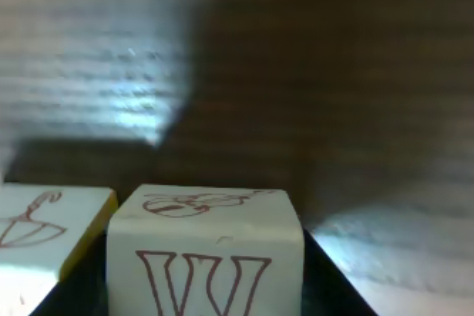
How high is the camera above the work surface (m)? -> 0.089
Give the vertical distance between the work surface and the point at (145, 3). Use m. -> 0.000
